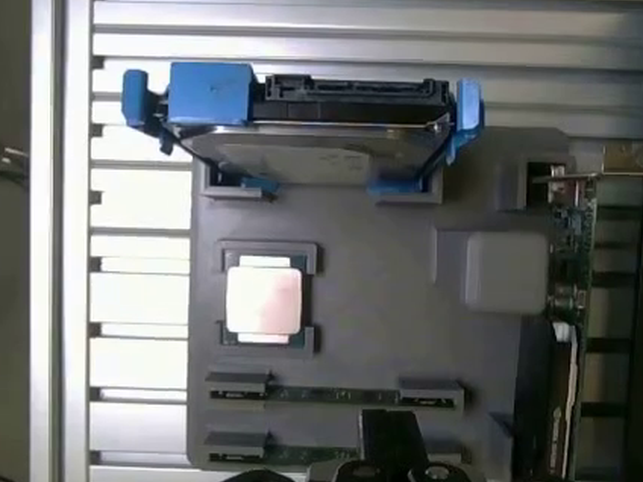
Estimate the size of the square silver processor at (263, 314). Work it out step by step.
Physical span: about 4.3 cm
Edge pixels: (263, 267), (263, 343)
Apparent span = 343 - 267 = 76 px
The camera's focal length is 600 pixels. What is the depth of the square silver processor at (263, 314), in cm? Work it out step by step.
Depth = focal length * physical span / apparent span = 600 * 4.3 / 76 = 33.9 cm
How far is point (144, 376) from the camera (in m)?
0.361
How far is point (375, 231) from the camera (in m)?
0.344
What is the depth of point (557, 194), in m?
0.287
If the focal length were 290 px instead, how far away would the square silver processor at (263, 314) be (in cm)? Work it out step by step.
Depth = focal length * physical span / apparent span = 290 * 4.3 / 76 = 16.4 cm
